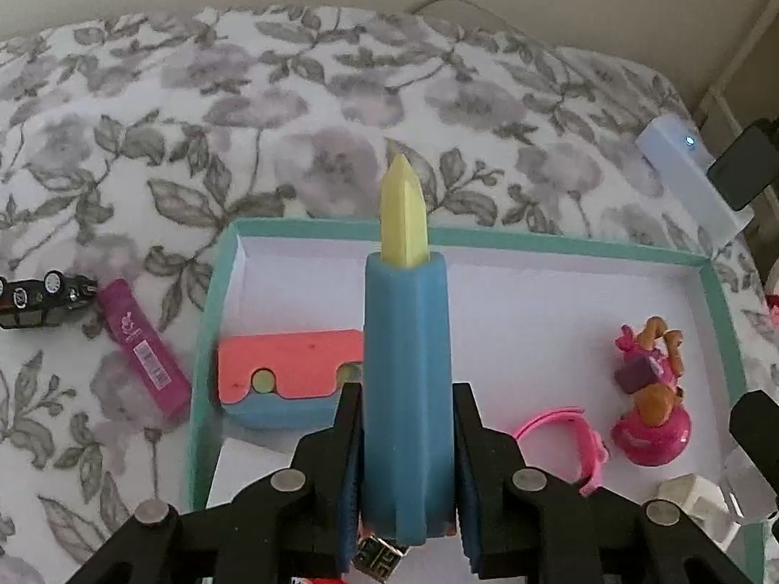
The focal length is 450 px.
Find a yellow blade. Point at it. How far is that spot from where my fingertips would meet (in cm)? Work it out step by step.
Where the fingertips would meet: pixel (400, 400), depth ≈ 13.1 cm
Yellow blade: pixel (401, 195), depth ≈ 10.9 cm
Forward = object depth - fingertip depth = 10.9 - 13.1 = -2.2 cm
Right of the fingertips ≈ 0.0 cm
Down from the fingertips ≈ -5.7 cm
Distance = √(forward² + right² + down²) = √((-2.2)² + 0.0² + (-5.7)²) = 6.1 cm
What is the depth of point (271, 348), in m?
0.186
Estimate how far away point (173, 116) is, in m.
0.266
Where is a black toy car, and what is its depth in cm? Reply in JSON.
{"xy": [27, 303], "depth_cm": 16.8}
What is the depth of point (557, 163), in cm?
29.4
